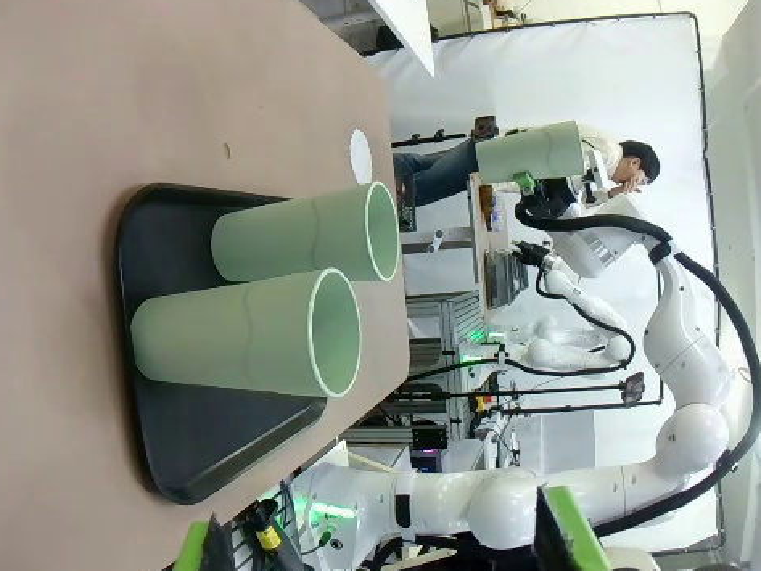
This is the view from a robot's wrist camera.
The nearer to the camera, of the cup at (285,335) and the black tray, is the cup.
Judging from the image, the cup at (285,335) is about 17 centimetres long.
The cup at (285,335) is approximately 7 centimetres in width.
